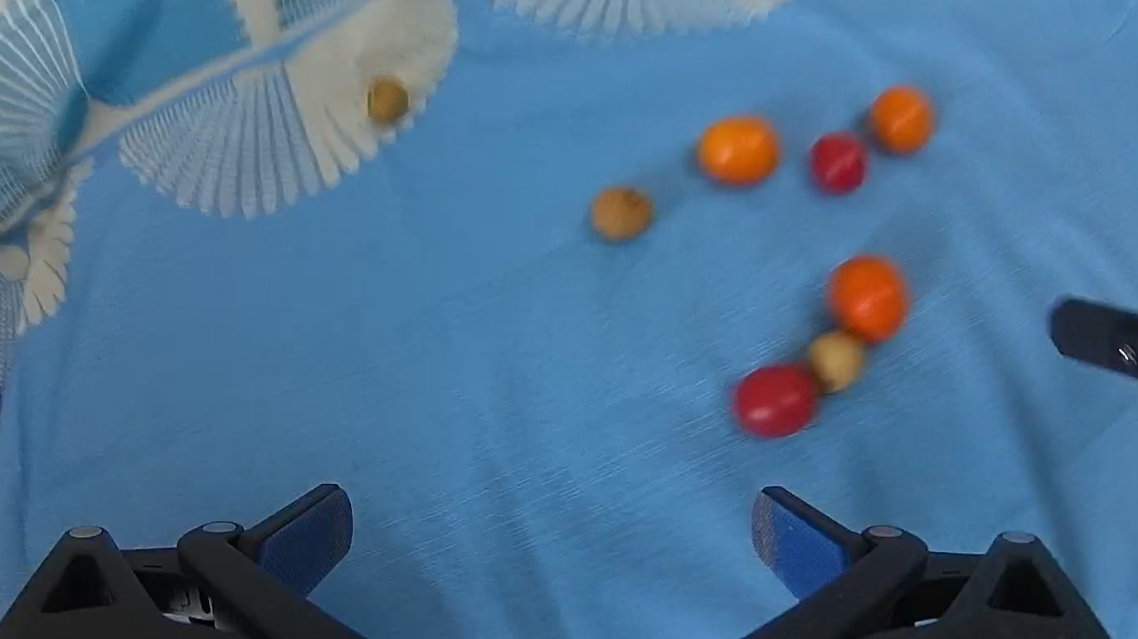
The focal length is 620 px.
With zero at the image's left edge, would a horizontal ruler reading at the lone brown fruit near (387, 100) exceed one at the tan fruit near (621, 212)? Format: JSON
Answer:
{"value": "no"}
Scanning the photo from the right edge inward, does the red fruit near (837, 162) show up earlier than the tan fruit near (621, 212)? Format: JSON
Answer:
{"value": "yes"}
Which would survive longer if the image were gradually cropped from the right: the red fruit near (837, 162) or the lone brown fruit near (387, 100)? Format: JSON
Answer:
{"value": "the lone brown fruit"}
